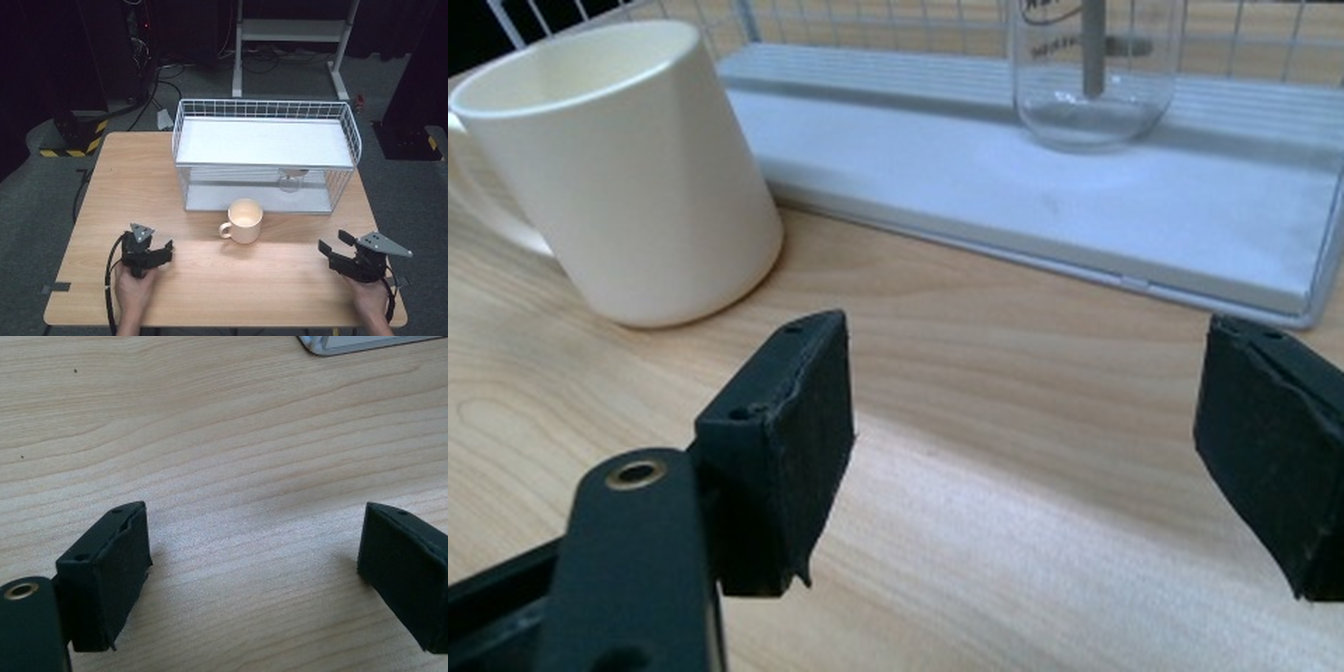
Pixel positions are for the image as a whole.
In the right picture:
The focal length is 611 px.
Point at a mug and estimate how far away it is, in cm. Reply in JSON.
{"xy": [620, 169], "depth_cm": 19.4}
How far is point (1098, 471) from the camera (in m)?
0.17
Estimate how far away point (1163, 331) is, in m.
0.21
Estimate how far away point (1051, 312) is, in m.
0.22
